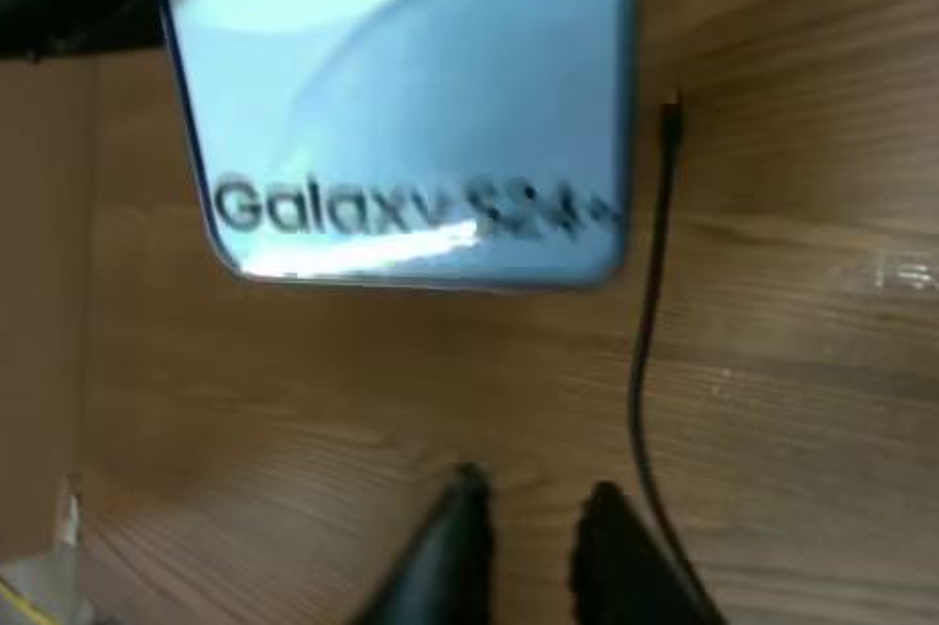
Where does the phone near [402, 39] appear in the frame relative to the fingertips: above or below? The phone near [402, 39] appears above the fingertips in the frame.
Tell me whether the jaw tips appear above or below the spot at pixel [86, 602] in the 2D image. The jaw tips appear above the spot at pixel [86, 602] in the 2D image.
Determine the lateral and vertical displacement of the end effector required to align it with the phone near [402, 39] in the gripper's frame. Move the gripper 25mm left and 61mm up.
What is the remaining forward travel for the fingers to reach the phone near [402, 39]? It's 42mm.
